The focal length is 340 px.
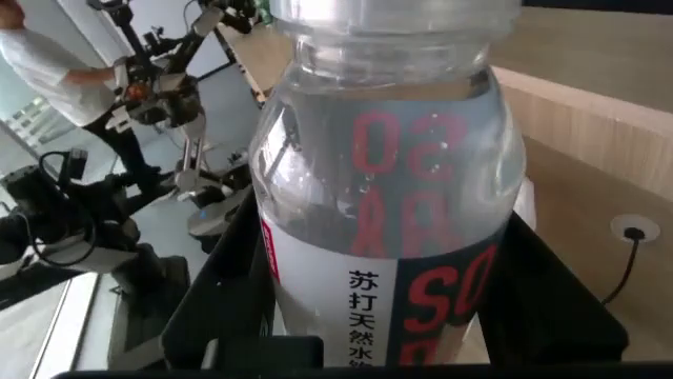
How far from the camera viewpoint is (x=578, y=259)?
52.8 cm

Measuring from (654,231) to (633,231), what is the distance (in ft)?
0.080

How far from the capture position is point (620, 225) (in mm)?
548

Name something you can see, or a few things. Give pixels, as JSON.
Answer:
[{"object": "bottle", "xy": [389, 211]}]

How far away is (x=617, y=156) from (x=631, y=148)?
0.028 m

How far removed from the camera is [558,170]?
0.659 m

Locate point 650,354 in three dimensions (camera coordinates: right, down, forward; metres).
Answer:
(0.381, 0.201, 0.413)

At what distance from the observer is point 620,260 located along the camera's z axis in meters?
0.506

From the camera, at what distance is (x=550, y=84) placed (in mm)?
446

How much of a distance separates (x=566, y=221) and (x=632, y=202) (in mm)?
94

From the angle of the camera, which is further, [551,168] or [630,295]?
[551,168]

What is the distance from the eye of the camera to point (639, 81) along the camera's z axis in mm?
384

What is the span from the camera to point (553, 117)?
611 millimetres

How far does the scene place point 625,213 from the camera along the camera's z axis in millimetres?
559

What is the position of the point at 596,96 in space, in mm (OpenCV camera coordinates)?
(302, -106, 393)

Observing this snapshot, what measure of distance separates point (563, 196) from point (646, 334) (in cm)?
26.8
